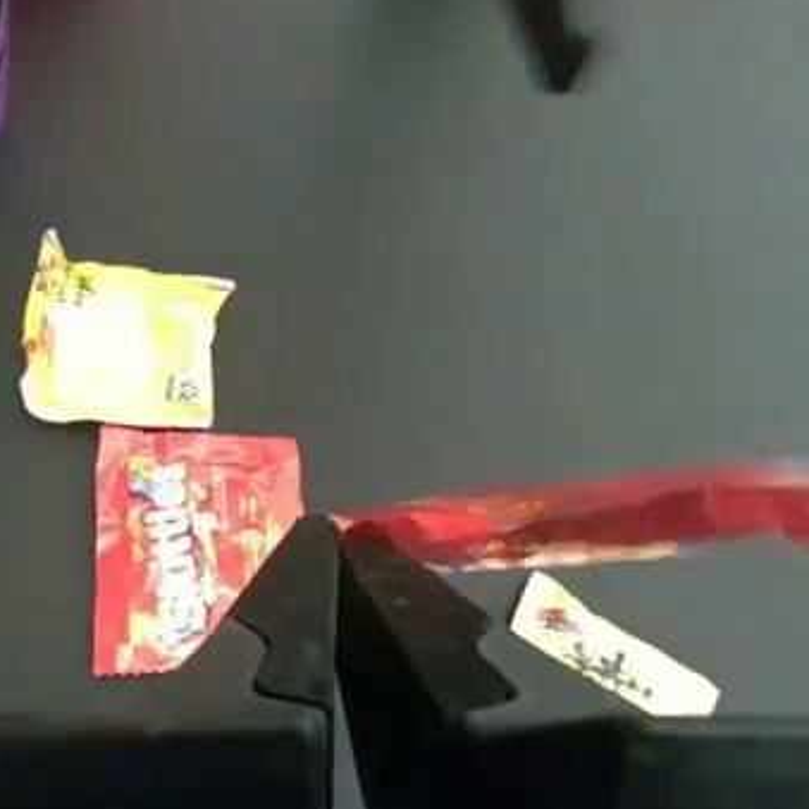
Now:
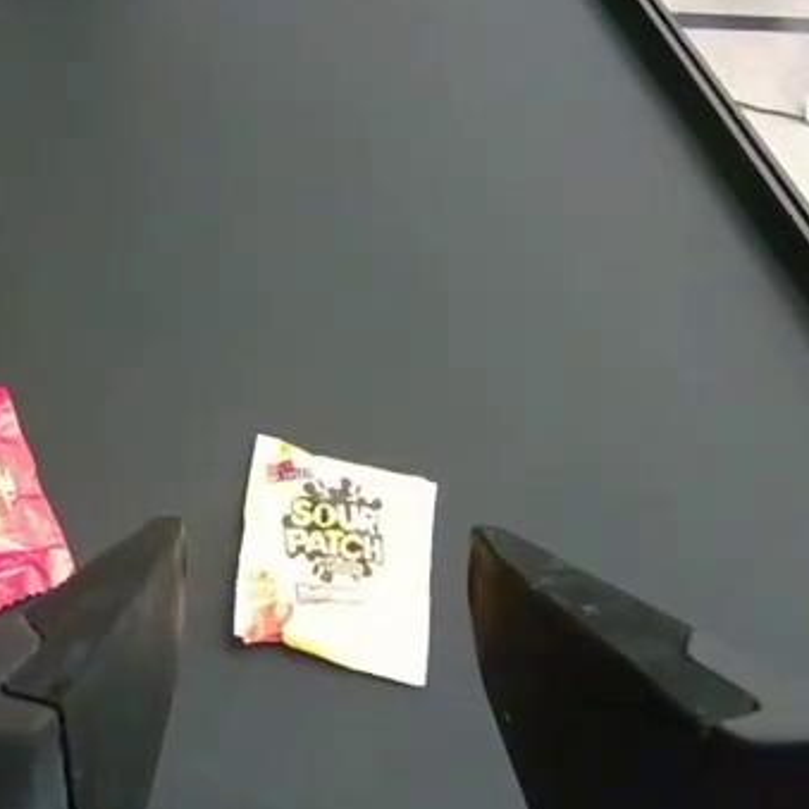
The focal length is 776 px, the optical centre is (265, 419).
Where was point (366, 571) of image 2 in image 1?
hidden
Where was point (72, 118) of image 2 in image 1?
[421, 182]
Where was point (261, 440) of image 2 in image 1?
[536, 578]
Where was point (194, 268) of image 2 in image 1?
[507, 369]
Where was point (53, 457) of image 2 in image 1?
hidden
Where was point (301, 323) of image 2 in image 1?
[606, 461]
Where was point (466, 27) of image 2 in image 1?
out of view
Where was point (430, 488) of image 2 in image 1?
[712, 693]
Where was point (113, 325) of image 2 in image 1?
[413, 407]
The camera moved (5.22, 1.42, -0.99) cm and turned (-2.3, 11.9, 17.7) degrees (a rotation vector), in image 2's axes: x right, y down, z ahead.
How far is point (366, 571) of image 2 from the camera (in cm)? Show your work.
Same point in image 1: hidden, so can't triangulate
Estimated depth ≈ 28.6 cm
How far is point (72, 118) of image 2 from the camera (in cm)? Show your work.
Same point in image 1: (421, 182)
Lens distortion: small
Without the rotation = (421, 182) rotated by (2.3, -11.9, -17.7) degrees = (177, 139)
Shift in x = 177 − 72 = 105 px
Pixels from centre = 177 − 265 = -88 px
Depth = (focal length × move right − pixels from centre × move ahead) / shift = (776 × 5.22 − (-88) × (-0.99)) / 105 = (4050.72 − 87.12) / 105 = 3963.6 / 105 = 37.7 cm
